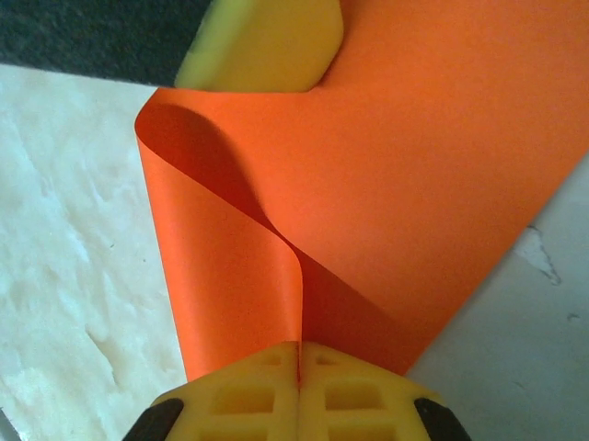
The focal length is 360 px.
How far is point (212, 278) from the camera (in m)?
0.100
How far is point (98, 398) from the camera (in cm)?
13.8
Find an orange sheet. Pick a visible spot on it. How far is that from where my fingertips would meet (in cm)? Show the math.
Where the fingertips would meet: at (297, 360), depth ≈ 9.3 cm
Orange sheet: at (336, 215), depth ≈ 8.5 cm
Ahead = object depth - fingertip depth = 8.5 - 9.3 = -0.8 cm
Right of the fingertips ≈ 0.9 cm
Down from the fingertips ≈ -3.7 cm
Straight-line distance = √(ahead² + right² + down²) = √((-0.8)² + 0.9² + (-3.7)²) = 3.9 cm
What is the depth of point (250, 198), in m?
0.095
